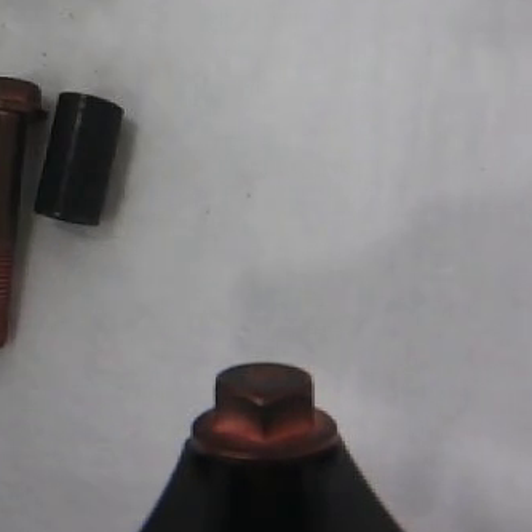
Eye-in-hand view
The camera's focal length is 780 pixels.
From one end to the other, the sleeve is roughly 0.032 metres.
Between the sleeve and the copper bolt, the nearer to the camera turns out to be the copper bolt.
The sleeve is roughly 0.016 metres across.
